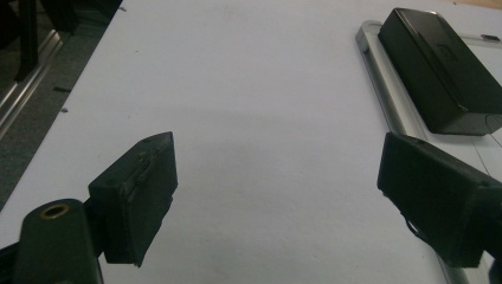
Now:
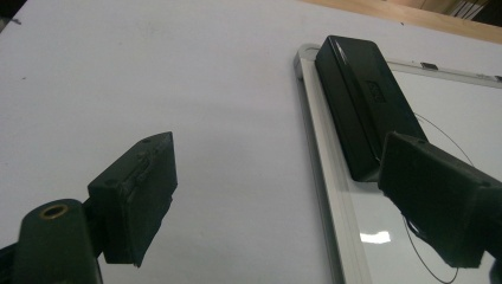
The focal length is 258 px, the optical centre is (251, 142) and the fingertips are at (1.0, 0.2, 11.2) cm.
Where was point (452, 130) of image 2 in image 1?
out of view
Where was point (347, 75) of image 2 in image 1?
[417, 38]
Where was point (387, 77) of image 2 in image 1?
[456, 41]
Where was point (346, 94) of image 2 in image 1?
[418, 56]
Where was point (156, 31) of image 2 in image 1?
[233, 14]
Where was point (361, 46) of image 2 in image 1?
[427, 16]
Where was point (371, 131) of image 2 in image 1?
[448, 86]
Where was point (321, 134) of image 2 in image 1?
[395, 95]
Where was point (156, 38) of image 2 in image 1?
[234, 19]
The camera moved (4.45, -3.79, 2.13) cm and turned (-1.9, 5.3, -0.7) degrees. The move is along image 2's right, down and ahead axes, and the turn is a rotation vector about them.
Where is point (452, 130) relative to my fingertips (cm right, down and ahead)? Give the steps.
In image 1: out of view, so can't triangulate
Estimated depth ≈ 24.1 cm
Right of the camera ≈ 19.1 cm
Down from the camera ≈ -1.1 cm
From the fingertips = (right, down, depth) - fingertips = (19.1, -1.1, 24.1) - (1.0, 0.2, 11.2) = (18.1, -1.3, 12.9) cm
Between the fingers? no
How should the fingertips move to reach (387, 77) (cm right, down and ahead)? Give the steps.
In image 1: (456, 41)
Lens distortion: small
With the camera's turn undone = (456, 41) rotated by (1.9, -5.3, 0.7) degrees = (423, 40)
Disparity in y = 40 - 77 = -37 px
Pixels from centre = 40 - 142 = -102 px
Depth = (focal length × move down - pixels from centre × move ahead) / disparity = (258 × (-3.79) - (-102) × 2.13) / (-37) = (-977.82 - (-217.26)) / (-37) = -760.56 / (-37) = 20.6 cm
Right of the camera = (x - centre x) × depth / focal length = (387 - 251) × 20.6 / 258 = 10.9 cm
Down from the camera = (y - centre y) × depth / focal length = (77 - 142) × 20.6 / 258 = -5.2 cm
From the fingertips = (right, down, depth) - fingertips = (10.9, -5.2, 20.6) - (1.0, 0.2, 11.2) = (9.9, -5.4, 9.4) cm
Between the fingers? no
